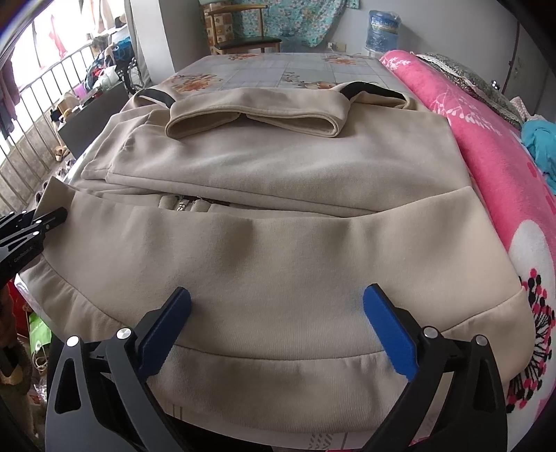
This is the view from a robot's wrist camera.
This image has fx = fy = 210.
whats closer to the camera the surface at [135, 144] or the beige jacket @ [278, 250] The beige jacket @ [278, 250]
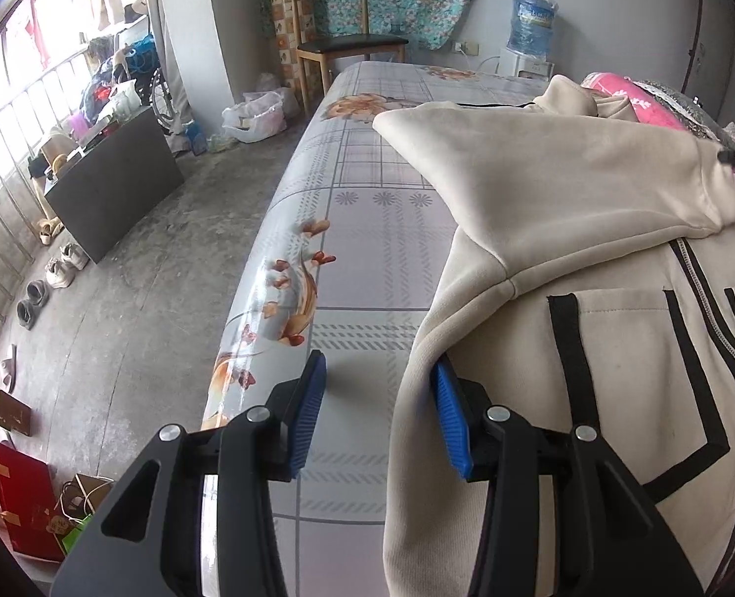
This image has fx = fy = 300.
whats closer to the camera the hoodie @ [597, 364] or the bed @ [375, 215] The hoodie
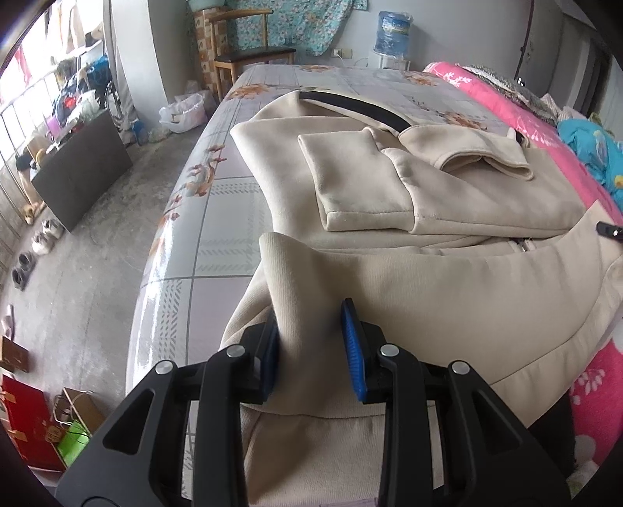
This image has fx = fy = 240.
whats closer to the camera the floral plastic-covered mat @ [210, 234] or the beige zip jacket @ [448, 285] The beige zip jacket
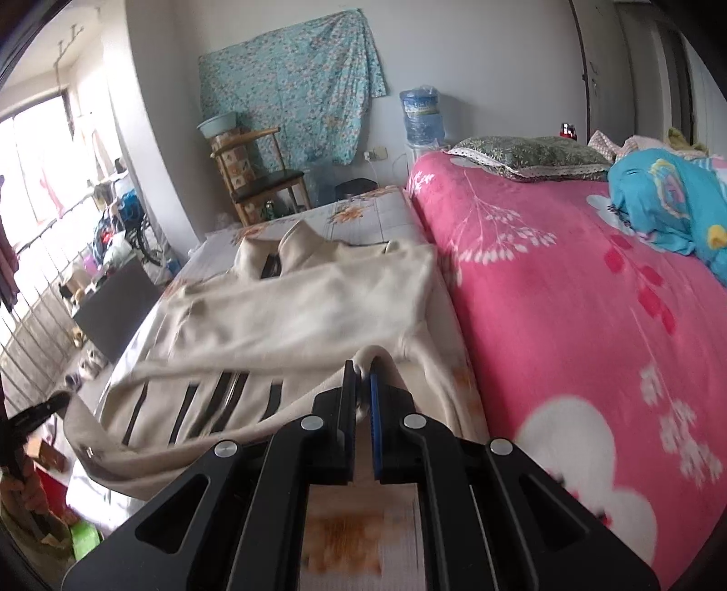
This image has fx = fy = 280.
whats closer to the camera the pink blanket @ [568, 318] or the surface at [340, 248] The pink blanket @ [568, 318]
